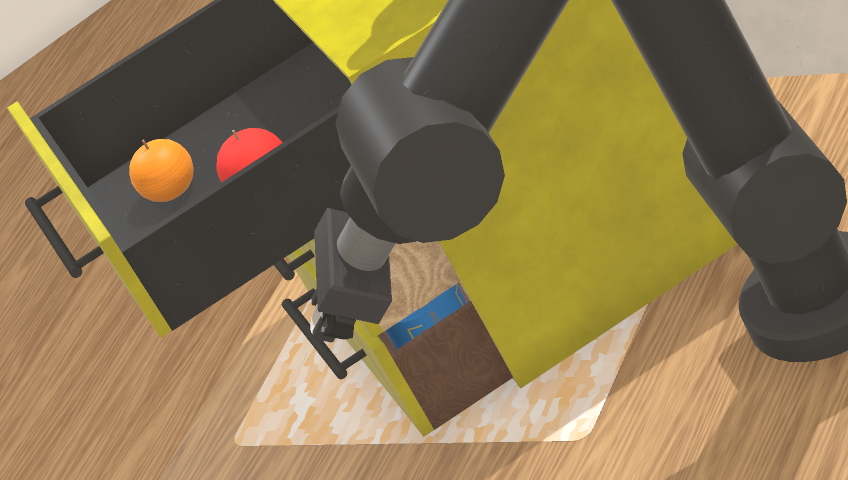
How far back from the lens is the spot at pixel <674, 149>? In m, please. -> 2.60m
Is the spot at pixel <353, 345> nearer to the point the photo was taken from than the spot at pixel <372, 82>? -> no
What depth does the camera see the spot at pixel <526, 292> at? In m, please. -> 2.61m
